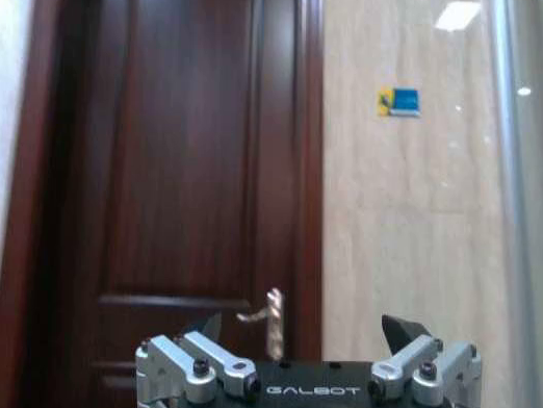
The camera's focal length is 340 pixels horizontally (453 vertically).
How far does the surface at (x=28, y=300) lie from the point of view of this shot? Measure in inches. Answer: 35 in.
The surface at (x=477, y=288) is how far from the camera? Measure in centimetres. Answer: 88 cm.
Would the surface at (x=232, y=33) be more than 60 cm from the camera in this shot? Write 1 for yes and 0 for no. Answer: 1
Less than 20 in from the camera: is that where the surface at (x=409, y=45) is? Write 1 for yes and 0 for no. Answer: 0
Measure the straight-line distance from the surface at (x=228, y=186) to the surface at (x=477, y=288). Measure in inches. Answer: 29 in.
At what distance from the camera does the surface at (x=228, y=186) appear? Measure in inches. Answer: 41 in.
